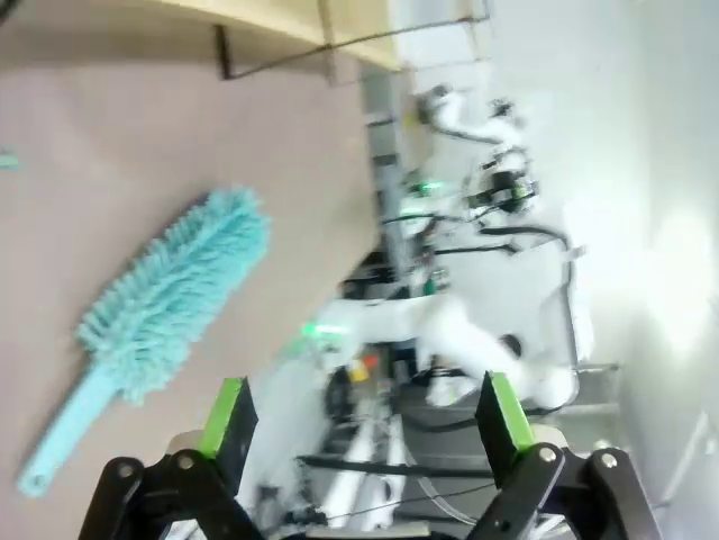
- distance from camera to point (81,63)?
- 288 mm.
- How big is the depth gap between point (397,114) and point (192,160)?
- 1414 mm.
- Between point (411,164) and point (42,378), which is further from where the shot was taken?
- Point (411,164).
